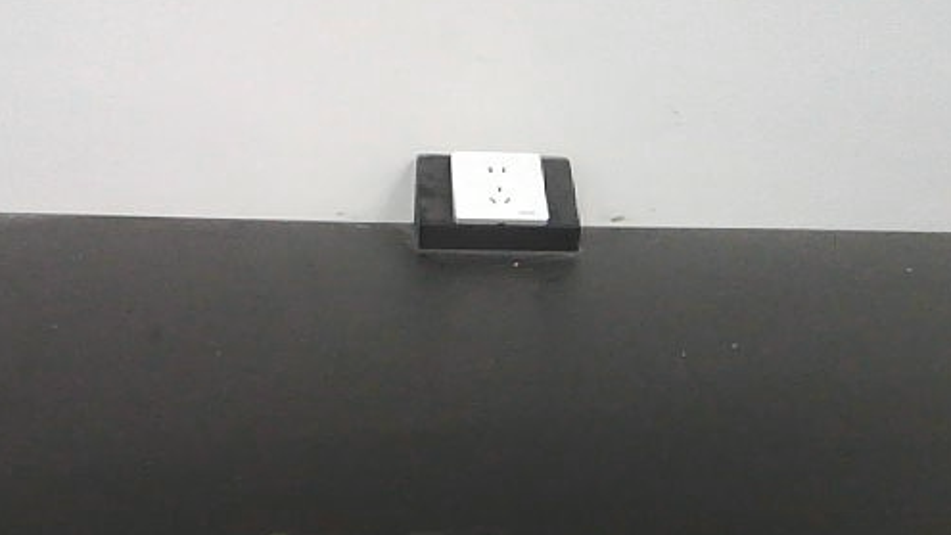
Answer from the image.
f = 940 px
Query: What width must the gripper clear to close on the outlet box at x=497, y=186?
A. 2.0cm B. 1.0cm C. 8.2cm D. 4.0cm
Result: C
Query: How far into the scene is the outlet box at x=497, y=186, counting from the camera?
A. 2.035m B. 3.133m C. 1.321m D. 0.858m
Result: D
